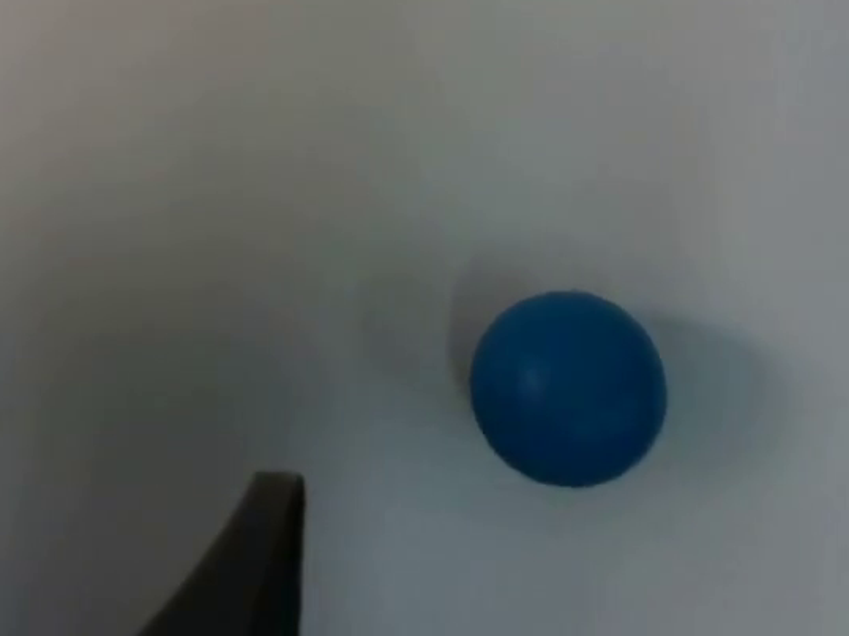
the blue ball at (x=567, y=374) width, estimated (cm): 4.1
